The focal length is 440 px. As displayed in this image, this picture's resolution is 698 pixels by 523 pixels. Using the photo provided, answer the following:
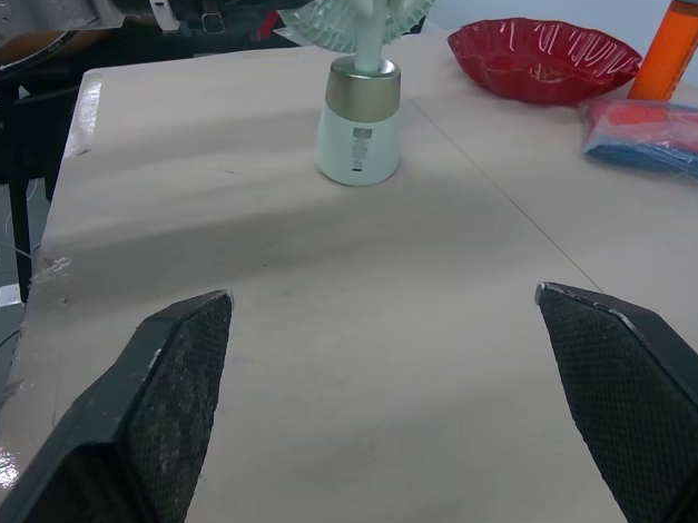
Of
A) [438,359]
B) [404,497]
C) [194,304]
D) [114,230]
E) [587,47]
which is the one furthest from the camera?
[587,47]

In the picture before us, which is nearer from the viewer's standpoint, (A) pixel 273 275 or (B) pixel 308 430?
(B) pixel 308 430

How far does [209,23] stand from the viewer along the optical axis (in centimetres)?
26.6

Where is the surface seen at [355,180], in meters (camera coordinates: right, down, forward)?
(0.006, -0.074, 0.398)

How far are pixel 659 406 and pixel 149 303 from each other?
0.301 meters

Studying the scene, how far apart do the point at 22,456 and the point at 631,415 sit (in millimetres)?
280

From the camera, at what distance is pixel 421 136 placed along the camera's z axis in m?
0.471

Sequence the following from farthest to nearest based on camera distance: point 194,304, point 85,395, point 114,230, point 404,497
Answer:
point 114,230 → point 404,497 → point 194,304 → point 85,395

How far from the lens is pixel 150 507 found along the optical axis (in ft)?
0.200

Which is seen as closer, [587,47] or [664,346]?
[664,346]

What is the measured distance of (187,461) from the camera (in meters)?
0.071

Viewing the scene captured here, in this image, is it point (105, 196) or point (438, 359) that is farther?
point (105, 196)

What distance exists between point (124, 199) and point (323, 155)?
184 mm

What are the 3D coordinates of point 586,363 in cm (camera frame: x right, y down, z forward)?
(4.5, 1.9, 8.2)

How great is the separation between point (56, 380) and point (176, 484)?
24.5 cm

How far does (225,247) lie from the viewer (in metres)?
0.341

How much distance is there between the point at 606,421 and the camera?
75 mm

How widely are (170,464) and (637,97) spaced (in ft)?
2.001

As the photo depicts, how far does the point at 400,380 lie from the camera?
25.6 cm

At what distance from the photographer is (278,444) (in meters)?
0.229

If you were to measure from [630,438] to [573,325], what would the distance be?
0.92 inches

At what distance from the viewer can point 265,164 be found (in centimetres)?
43.0

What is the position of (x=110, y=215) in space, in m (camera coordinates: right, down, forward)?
(-0.204, -0.040, 0.371)
